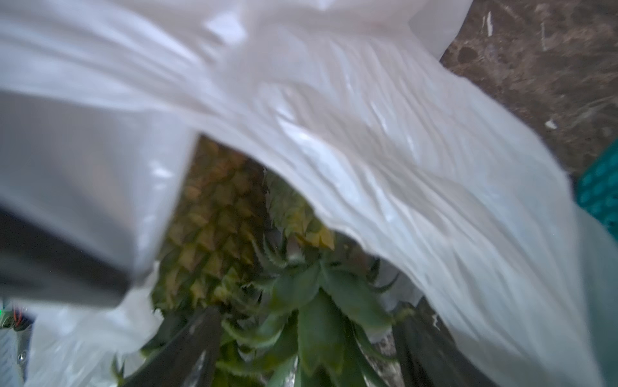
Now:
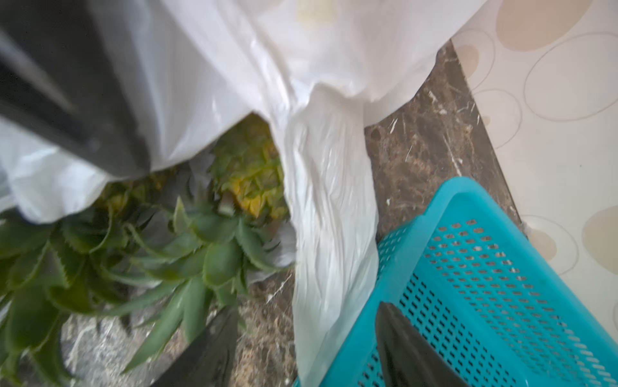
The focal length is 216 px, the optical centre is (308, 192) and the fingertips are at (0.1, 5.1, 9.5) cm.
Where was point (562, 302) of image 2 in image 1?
out of view
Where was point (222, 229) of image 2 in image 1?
[298, 286]
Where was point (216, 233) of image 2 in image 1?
[291, 295]
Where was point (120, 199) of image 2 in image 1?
[220, 289]
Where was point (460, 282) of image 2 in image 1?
out of view
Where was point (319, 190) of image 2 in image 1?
[396, 170]
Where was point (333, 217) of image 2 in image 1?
[456, 200]
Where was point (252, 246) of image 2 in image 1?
[346, 293]
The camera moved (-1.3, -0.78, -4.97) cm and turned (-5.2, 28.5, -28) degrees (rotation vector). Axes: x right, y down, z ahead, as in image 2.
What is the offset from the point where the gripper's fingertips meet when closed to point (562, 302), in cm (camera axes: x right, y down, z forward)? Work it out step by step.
Match in image 1: out of view, so can't triangulate
Depth ~ 19.6 cm
Right of the camera ~ 23.2 cm
Down from the camera ~ 9.4 cm
Offset = (right, down, depth) - fingertips = (23.2, 9.4, 19.6) - (0.1, 5.1, 9.5) = (23.1, 4.3, 10.1) cm
Between the fingers? no
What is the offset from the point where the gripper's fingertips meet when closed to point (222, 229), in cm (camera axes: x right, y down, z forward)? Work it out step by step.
Match in image 1: (298, 286)
Lens distortion: small
With the camera's turn undone = (298, 286) rotated by (5.2, -28.5, 28) degrees = (134, 234)
Parallax in x = 134 - 222 = -88 px
Pixels from centre = 134 - 308 = -174 px
Depth = (focal length * move right - pixels from centre * move ahead) / parallax = (216 * (-1.3) - (-174) * (-4.97)) / (-88) = (-280.8 - 864.78) / (-88) = -1145.58 / (-88) = 13.0 cm
Right of the camera = (x - centre x) * depth / focal length = (222 - 308) * 13.0 / 216 = -5.2 cm
Down from the camera = (y - centre y) * depth / focal length = (229 - 192) * 13.0 / 216 = 2.2 cm
Offset = (right, down, depth) - fingertips = (-5.2, 2.2, 13.0) - (0.1, 5.1, 9.5) = (-5.3, -2.9, 3.5) cm
Between the fingers? no
